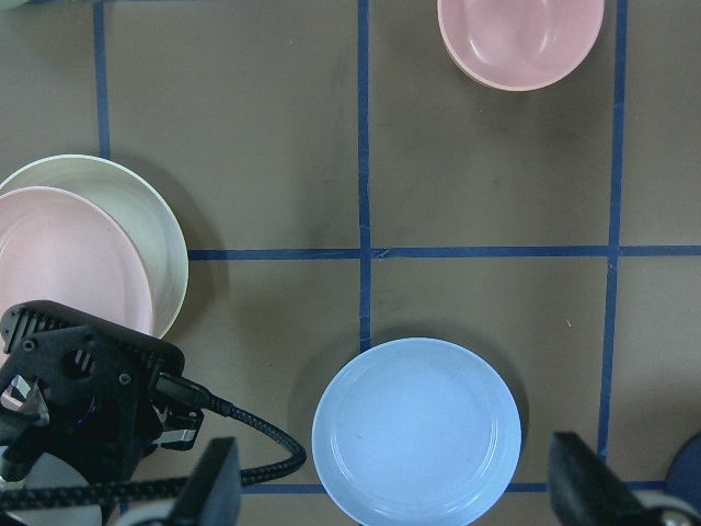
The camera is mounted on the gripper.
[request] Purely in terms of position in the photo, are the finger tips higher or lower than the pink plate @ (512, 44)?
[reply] lower
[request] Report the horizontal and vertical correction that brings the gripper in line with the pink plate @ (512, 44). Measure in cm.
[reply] 13.3 cm to the right and 23.0 cm up
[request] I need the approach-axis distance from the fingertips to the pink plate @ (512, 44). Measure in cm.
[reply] ~32.7 cm
